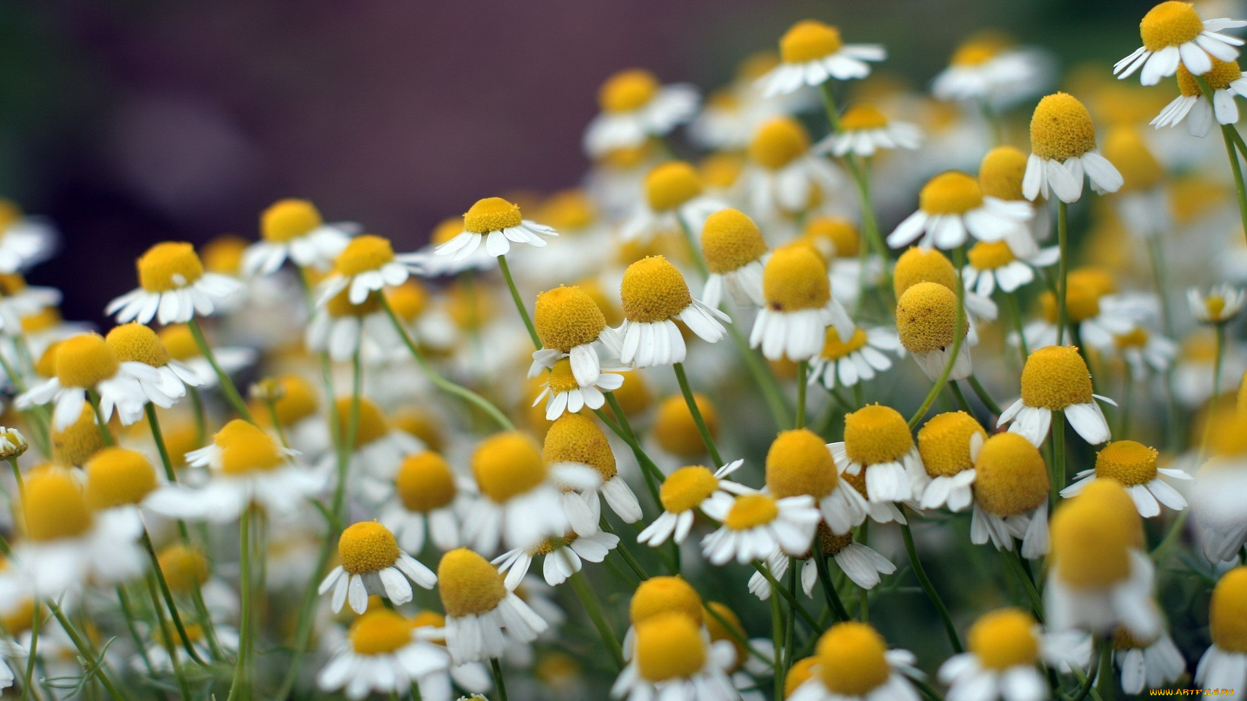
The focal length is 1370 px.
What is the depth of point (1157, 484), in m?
0.15
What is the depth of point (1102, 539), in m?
0.12
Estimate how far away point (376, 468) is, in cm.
20.8
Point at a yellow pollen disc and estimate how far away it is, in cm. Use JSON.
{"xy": [1009, 476], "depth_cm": 14.0}
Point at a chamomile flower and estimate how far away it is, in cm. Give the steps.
Location: (959, 215)
Opposite edges: (888, 235), (1030, 209)
Size in pixels = √((1030 − 888)² + (235 − 209)²) = 144 px
Physical size ≈ 1.7 cm
Depth = focal length × physical size ÷ size in pixels = 1370 × 1.7 ÷ 144 = 16.2 cm
